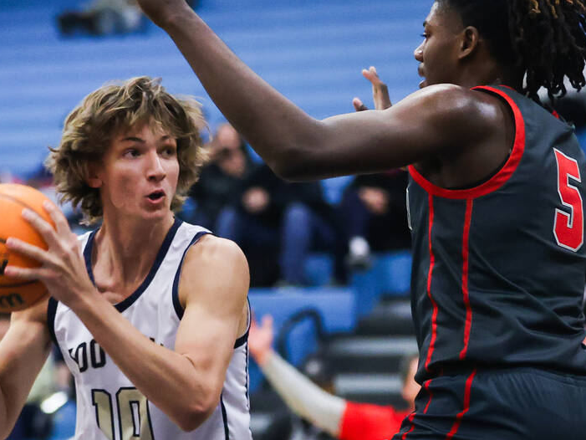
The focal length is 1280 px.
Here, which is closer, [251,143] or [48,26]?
[251,143]

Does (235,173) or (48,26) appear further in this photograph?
(48,26)

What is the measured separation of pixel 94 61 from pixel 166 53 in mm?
782

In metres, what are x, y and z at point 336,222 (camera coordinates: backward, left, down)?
(-8.62, -0.29, 0.01)

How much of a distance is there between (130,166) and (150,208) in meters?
0.12

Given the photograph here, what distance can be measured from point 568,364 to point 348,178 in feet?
24.2

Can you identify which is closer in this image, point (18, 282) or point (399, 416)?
point (18, 282)

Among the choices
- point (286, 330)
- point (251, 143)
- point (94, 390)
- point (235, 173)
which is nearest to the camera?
point (251, 143)

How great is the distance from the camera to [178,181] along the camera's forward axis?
139 inches

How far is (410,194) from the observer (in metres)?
2.86

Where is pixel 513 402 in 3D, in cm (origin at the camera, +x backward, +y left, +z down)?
(-262, -45, 37)

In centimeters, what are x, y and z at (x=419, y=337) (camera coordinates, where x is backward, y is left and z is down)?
(-280, -28, 26)

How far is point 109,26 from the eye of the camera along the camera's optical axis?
13829mm

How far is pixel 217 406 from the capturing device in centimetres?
321

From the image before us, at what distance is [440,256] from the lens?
8.93 feet

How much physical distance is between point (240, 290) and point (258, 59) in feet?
30.5

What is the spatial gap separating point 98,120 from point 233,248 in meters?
0.48

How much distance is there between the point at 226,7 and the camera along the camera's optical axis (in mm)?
13716

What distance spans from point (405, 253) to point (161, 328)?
589cm

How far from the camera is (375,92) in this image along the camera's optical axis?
3405mm

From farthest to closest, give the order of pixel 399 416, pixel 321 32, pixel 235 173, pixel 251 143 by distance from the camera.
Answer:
pixel 321 32 → pixel 235 173 → pixel 399 416 → pixel 251 143

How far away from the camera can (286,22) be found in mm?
13284

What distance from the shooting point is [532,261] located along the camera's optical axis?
2.69 meters
